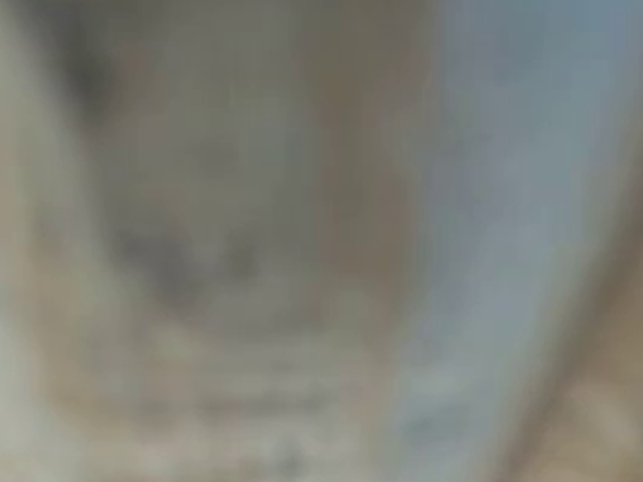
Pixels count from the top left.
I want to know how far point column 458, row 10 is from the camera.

1.5 inches

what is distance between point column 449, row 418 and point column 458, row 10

1.0 inches

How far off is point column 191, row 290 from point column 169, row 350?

0.2 inches

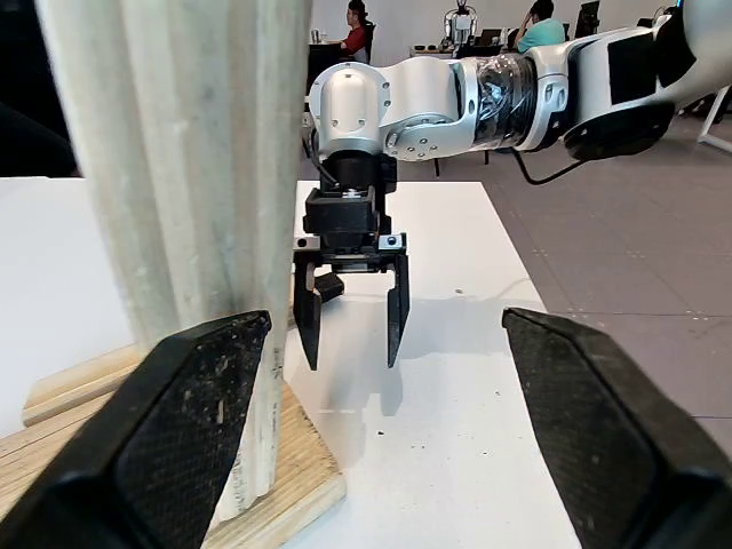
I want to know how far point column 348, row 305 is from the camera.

13.3 inches

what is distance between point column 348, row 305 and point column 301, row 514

7.5 inches

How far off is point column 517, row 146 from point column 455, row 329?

6.3 inches

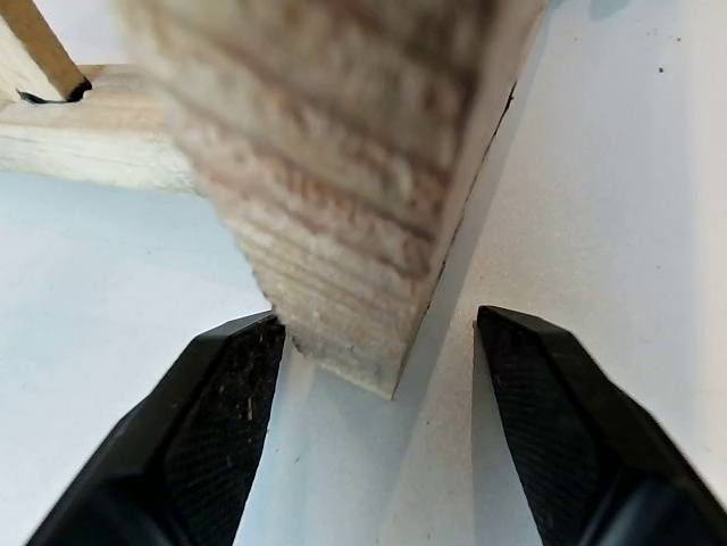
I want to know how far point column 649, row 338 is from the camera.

3.8 inches

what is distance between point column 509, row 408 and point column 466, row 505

1.0 inches

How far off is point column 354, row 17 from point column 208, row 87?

0.9 inches

